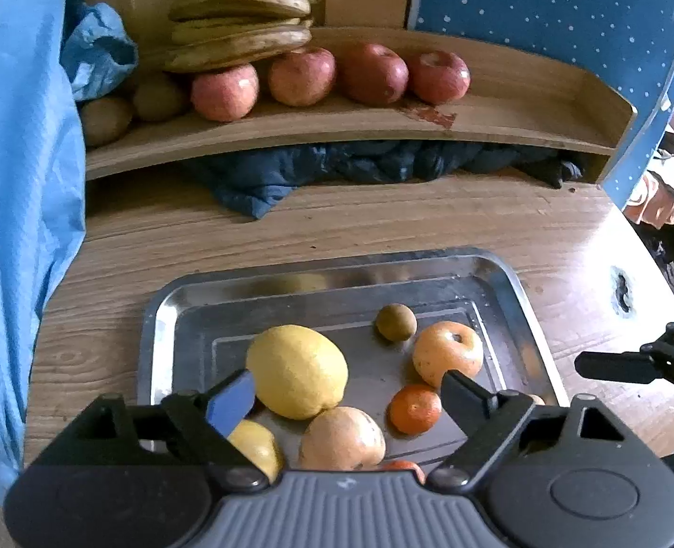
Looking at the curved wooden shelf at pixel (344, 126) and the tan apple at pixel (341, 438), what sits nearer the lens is the tan apple.
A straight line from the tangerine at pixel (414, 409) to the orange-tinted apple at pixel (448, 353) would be 4.1cm long.
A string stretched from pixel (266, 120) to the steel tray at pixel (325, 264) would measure 15.2cm.
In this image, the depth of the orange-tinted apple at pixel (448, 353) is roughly 21.0cm.
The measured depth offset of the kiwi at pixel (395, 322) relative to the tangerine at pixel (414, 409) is 4.2cm.
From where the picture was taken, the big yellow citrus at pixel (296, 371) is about 18.8cm away.
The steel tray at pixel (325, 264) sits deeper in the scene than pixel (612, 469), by 23.3cm.
